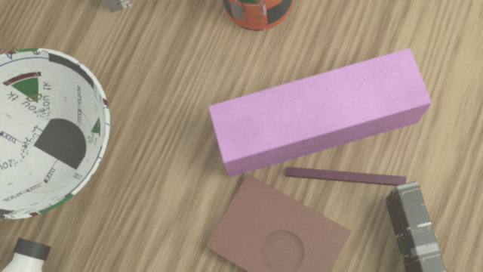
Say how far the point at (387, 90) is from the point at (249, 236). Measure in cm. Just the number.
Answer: 18.1
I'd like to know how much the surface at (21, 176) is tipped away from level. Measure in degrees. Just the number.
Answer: 59
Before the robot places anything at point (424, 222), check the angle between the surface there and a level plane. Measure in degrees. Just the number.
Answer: 0
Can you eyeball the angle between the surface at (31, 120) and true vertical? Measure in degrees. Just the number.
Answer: 31
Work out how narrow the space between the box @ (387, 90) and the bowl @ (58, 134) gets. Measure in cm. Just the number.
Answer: 8.7
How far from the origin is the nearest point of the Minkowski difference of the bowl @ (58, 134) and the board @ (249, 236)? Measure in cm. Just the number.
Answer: 12.2
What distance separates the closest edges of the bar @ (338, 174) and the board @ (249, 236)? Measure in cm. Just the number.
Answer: 1.7
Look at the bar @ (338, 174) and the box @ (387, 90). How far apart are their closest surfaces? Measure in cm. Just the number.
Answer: 0.7
